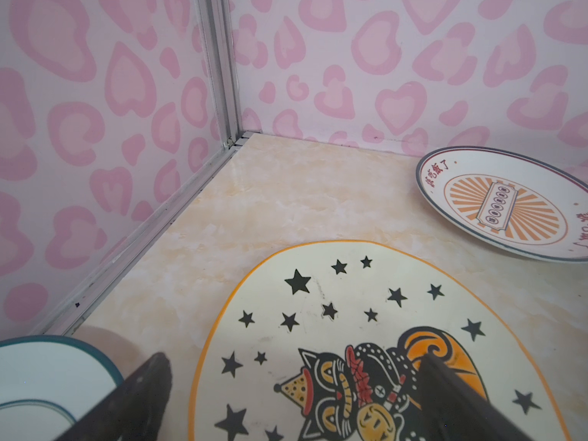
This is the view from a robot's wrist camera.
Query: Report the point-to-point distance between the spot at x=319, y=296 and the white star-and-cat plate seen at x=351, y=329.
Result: 3.6 centimetres.
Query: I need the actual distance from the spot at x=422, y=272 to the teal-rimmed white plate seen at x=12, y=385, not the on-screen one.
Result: 30.9 centimetres.
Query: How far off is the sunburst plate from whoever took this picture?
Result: 31.4 centimetres.
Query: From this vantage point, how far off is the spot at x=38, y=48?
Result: 21.9 centimetres.
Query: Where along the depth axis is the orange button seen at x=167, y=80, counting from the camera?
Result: I'd need a view that shows the orange button, and this one doesn't.
